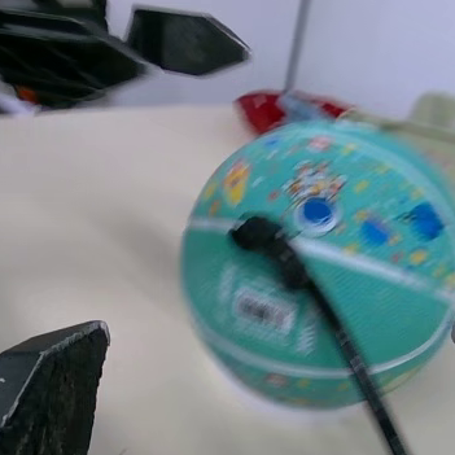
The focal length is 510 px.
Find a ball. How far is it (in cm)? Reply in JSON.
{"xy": [371, 218], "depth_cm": 24.3}
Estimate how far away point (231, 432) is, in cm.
29.3
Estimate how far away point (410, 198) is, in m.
0.249
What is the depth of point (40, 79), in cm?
21.0
